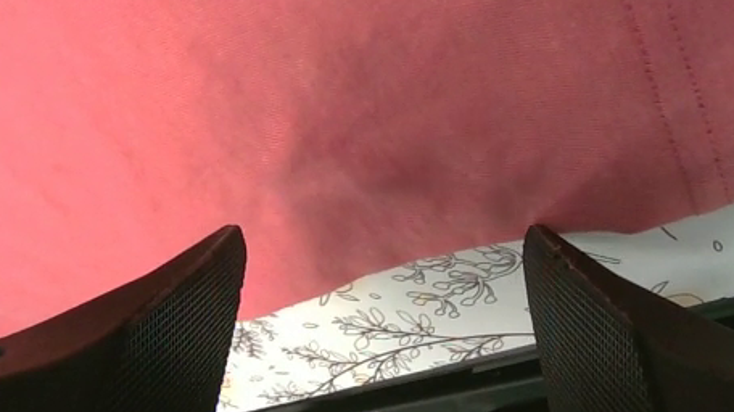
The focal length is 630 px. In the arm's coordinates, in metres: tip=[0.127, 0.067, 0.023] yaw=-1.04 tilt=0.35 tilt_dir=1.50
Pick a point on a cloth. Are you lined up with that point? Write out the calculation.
Cloth: pixel (367, 16)
Where the gripper would land: (399, 201)
Offset right in the picture ≈ -0.007 m
Offset up in the picture ≈ 0.049 m
Picture right, in the arm's axes = (cos(yaw), sin(yaw)) = (cos(-1.04), sin(-1.04)) = (0.506, -0.862)
Picture up, in the arm's axes = (-sin(yaw), cos(yaw)) = (0.862, 0.506)
Move = offset right × picture right + offset up × picture up = -0.007 × (0.506, -0.862) + 0.049 × (0.862, 0.506) = (0.039, 0.031) m
Target = tip + move = (0.127, 0.067) + (0.039, 0.031) = (0.166, 0.098) m
Distance to move = √(0.039² + 0.031²) = 0.050 m
Lined up (within 0.02 m)? 0.050 ≥ 0.02, so no
